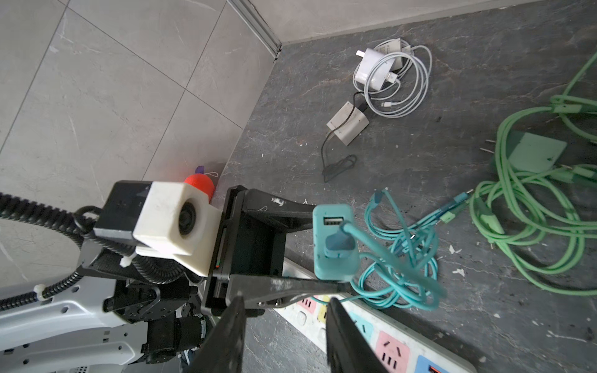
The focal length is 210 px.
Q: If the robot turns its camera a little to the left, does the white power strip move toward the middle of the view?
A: no
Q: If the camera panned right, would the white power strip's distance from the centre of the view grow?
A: no
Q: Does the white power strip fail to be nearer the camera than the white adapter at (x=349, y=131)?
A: no
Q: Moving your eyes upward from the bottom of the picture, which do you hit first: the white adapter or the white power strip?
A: the white power strip
